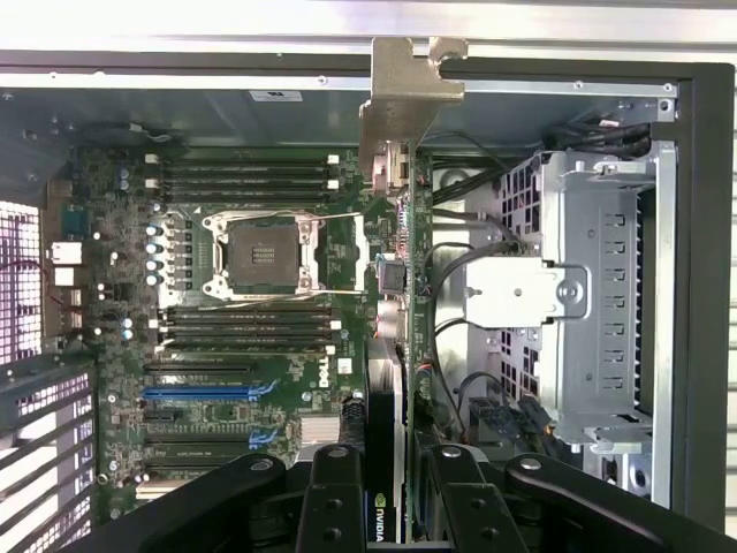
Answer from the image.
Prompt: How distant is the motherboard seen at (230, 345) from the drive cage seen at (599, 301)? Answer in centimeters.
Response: Estimated: 28.8 cm.

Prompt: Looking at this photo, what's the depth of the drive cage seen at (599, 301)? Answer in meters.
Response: The drive cage seen at (599, 301) sits about 0.314 m away.

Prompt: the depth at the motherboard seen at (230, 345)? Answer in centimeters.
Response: About 38.2 cm.

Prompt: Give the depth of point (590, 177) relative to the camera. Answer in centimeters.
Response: About 26.9 cm from the camera.

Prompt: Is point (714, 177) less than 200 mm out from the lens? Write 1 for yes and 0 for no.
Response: 0

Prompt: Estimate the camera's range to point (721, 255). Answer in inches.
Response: 9.7 in.

